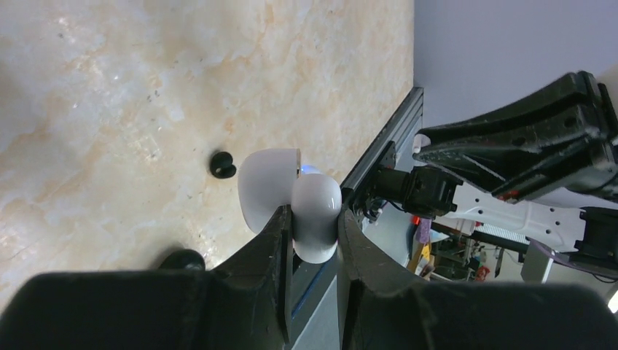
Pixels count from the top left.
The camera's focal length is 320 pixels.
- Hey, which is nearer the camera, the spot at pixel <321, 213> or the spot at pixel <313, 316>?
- The spot at pixel <321, 213>.
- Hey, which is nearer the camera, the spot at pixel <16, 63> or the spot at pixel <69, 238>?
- The spot at pixel <16, 63>.
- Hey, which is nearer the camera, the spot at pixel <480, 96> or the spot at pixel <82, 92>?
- The spot at pixel <82, 92>.
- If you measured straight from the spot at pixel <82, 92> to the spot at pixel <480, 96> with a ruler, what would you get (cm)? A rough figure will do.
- 77cm.
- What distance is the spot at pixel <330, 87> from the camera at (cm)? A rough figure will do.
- 42cm.
